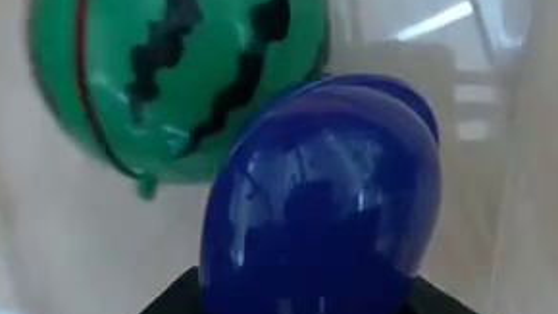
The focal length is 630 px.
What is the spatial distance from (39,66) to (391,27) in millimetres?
85

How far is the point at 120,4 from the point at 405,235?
0.205 ft

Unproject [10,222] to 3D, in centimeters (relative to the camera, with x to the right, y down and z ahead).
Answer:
(-8.1, 2.0, 18.1)

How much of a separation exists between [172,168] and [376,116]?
0.049 meters

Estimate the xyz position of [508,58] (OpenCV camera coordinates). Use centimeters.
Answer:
(5.5, -2.3, 15.4)

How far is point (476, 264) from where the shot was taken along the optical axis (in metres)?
0.161

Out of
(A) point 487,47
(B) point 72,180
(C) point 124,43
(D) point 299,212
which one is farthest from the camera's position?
(B) point 72,180

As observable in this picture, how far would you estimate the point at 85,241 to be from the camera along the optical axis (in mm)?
178

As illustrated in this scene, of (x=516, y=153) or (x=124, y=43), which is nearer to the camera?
(x=124, y=43)

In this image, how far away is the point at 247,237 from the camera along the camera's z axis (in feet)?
0.258

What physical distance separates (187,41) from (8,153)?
98 millimetres

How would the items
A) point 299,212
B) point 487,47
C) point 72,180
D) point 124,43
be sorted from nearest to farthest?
point 299,212, point 124,43, point 487,47, point 72,180

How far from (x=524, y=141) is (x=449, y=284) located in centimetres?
4.0

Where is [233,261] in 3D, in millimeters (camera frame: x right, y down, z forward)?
(-6, 13, 79)

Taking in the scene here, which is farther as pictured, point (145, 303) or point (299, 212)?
point (145, 303)

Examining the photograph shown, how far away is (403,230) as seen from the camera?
3.17 inches

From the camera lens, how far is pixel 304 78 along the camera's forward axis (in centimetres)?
12.0

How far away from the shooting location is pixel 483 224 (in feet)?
0.523

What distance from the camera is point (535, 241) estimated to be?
0.158m

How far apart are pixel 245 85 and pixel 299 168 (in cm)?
3.8

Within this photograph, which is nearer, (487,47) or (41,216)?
(487,47)

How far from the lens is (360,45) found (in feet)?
0.523

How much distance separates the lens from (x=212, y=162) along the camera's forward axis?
0.389 ft
